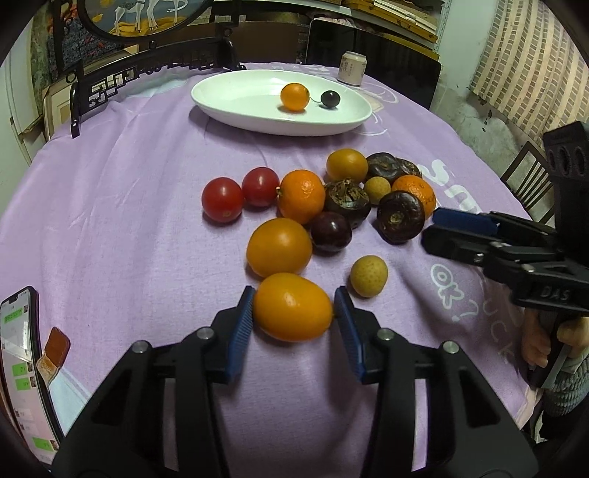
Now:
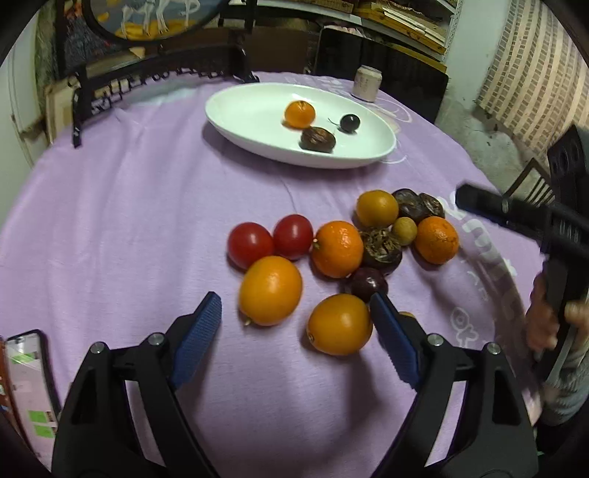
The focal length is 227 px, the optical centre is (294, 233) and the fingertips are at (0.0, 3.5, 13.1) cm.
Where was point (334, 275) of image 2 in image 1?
[295, 219]
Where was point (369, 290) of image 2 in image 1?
[327, 230]
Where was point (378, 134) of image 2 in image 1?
[355, 106]
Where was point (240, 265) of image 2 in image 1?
[211, 216]
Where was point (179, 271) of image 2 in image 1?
[156, 222]
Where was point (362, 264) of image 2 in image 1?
[325, 209]
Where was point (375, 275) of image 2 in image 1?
[338, 219]
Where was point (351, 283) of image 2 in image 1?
[311, 225]
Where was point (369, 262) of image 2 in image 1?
[332, 208]
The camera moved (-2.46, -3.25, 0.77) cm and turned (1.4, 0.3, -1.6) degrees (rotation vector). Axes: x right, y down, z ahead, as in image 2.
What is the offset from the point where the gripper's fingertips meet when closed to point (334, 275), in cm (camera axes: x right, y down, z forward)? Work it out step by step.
In image 1: (295, 219)
Lens distortion: small
Corrected for the turn = (295, 219) rotated by (-1.4, -0.3, 1.6) degrees = (294, 225)
Parallax in y = 225 - 275 = -50 px
Pixels from centre = 225 - 233 = -8 px
Depth = (focal length * move down - pixels from centre * move ahead) / parallax = (227 * (-3.25) - (-8) * 0.77) / (-50) = (-737.75 - (-6.16)) / (-50) = -731.59 / (-50) = 14.6 cm
Right of the camera = (x - centre x) * depth / focal length = (334 - 294) * 14.6 / 227 = 2.6 cm
Down from the camera = (y - centre y) * depth / focal length = (275 - 233) * 14.6 / 227 = 2.7 cm
From the fingertips = (right, down, depth) - fingertips = (2.6, 2.7, 14.6) - (0.0, 3.5, 13.1) = (2.6, -0.8, 1.5) cm
Between the fingers? no
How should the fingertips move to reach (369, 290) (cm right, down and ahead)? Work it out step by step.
In image 1: (327, 230)
Lens distortion: too large to triangulate
Estimated depth ≈ 12.9 cm
Right of the camera ≈ 4.5 cm
Down from the camera ≈ 3.4 cm
From the fingertips = (right, down, depth) - fingertips = (4.5, 3.4, 12.9) - (0.0, 3.5, 13.1) = (4.5, -0.1, -0.2) cm
Between the fingers? maybe
